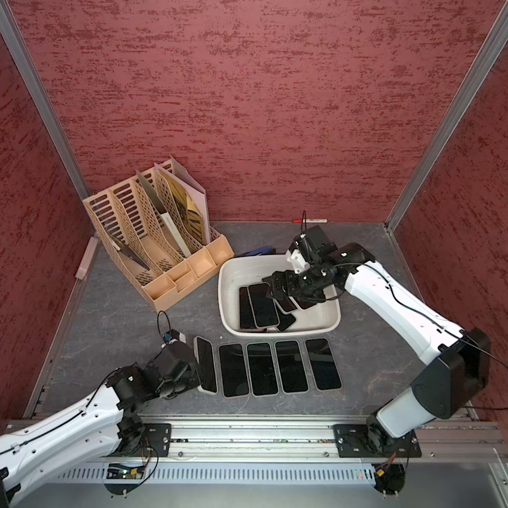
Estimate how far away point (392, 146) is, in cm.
101.2
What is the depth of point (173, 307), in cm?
98.9
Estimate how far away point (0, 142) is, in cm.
73.9
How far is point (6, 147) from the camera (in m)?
0.77
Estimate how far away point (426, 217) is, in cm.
106.1
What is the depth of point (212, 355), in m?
0.89
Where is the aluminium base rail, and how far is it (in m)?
(197, 452), 0.748 m
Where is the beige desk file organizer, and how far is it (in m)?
(148, 219), 1.074 m
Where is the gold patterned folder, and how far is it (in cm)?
(193, 208), 92.7 cm
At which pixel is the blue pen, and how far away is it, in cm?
(267, 249), 112.4 cm
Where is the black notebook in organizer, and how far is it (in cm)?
(125, 248), 112.5 cm
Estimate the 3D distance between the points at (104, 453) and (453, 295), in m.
1.01
